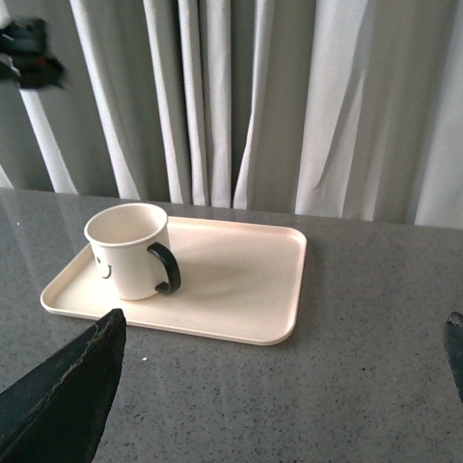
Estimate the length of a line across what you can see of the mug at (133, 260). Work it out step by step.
Physical size ~ 12.3 cm
Edges: (121, 204), (141, 298)
Apparent size = sqrt((141 - 121)**2 + (298 - 204)**2) = 96 px
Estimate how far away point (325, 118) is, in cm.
51.2
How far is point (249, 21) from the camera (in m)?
0.489
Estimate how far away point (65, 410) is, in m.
0.072
